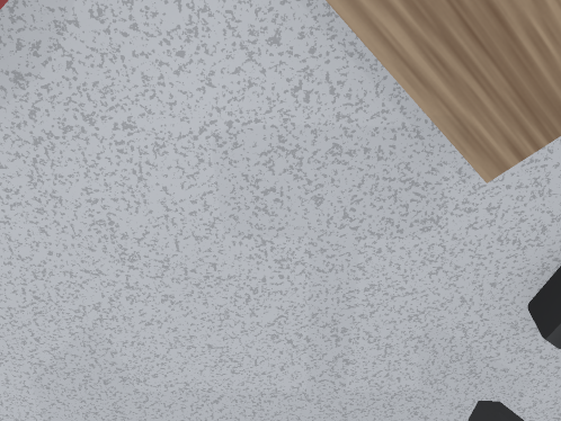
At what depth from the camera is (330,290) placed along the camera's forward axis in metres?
0.188

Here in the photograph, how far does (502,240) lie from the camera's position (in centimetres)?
17.7

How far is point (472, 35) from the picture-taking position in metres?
0.117

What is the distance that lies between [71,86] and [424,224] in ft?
0.346

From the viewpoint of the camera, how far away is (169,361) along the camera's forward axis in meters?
0.207

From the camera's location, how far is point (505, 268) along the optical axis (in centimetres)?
18.5

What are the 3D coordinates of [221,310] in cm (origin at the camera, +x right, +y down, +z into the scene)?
(-2.0, 3.4, 19.1)

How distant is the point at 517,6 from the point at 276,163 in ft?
0.225

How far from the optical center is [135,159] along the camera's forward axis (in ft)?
0.498

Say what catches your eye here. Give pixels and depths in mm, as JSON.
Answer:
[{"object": "block", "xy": [455, 23], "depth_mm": 115}]

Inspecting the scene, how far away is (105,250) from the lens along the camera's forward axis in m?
0.172

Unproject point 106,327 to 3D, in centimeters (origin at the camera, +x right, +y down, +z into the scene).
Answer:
(-6.0, 4.0, 19.3)

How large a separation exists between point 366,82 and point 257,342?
0.340ft

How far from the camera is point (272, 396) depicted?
8.81 inches

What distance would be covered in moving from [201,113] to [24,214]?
0.203 feet
